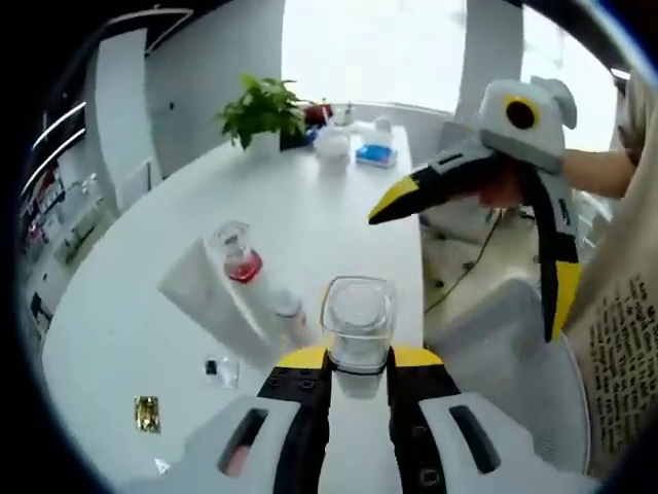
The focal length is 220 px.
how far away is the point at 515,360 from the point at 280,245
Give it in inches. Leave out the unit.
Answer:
17.1
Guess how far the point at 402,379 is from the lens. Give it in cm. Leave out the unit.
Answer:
7.4
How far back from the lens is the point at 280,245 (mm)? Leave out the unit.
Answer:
426
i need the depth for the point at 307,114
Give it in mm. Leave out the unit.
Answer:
1082
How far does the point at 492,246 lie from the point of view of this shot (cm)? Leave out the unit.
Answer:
162.0
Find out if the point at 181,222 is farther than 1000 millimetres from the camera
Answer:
no
